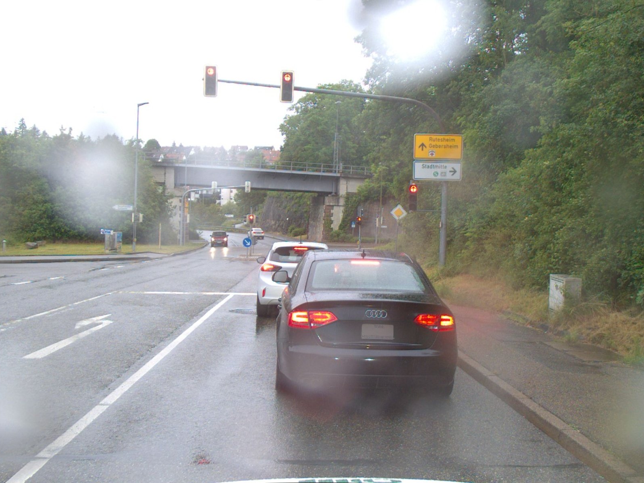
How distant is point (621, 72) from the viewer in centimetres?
1116

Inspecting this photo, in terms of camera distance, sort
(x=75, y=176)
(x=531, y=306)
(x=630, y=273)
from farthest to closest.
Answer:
(x=75, y=176)
(x=531, y=306)
(x=630, y=273)

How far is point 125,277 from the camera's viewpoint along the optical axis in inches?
956

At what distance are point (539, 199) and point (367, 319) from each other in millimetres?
10623

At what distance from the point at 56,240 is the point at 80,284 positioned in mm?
42148

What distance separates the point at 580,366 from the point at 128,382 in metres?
5.32

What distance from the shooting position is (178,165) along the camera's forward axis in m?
75.8

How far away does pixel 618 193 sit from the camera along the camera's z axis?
10.8 m

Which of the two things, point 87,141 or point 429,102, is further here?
point 87,141

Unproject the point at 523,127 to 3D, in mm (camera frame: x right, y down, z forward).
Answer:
(6397, -3449, 20656)

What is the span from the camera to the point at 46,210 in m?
58.2

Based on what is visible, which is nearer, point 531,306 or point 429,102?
point 531,306

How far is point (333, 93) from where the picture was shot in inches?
837

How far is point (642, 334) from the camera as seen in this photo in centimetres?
937

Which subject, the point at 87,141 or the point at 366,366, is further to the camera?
the point at 87,141

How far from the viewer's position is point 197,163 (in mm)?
76346

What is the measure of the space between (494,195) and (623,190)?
28.4 feet

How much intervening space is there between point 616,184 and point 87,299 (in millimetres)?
11790

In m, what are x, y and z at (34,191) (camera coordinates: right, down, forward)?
(-26.41, -4.33, 59.40)

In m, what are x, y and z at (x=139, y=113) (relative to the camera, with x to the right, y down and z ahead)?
(-12.74, -8.51, 45.12)

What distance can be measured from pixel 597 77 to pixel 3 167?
207 ft

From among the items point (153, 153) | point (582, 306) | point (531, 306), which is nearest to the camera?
point (582, 306)

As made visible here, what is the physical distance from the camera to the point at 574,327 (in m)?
10.8
